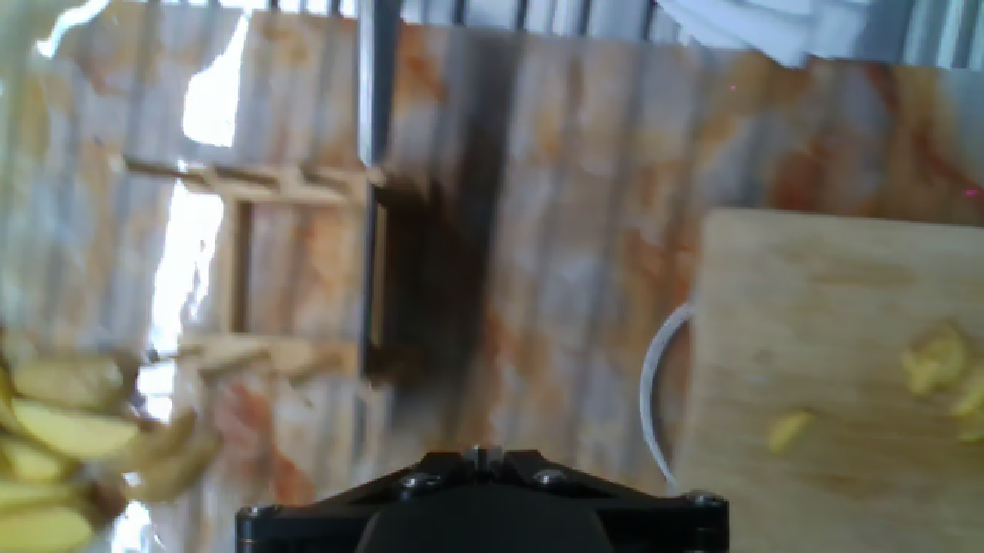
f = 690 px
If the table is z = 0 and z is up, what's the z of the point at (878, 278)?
1.9 cm
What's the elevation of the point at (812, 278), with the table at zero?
1.9 cm
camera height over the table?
45.0 cm
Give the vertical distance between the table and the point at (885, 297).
1.9 cm
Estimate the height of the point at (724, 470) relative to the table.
1.6 cm
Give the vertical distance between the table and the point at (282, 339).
0.0 cm
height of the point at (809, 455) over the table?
1.7 cm
